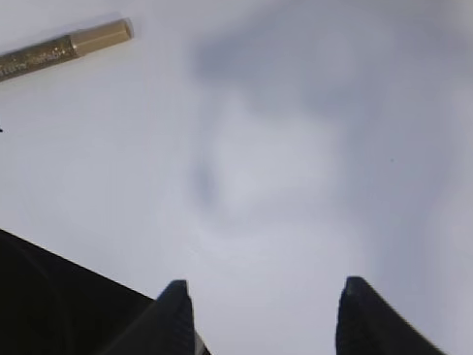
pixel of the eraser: not in frame
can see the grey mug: false
finger alignment to the gold glue pen at x=44, y=54: left: 12.3 cm, then up: 3.0 cm
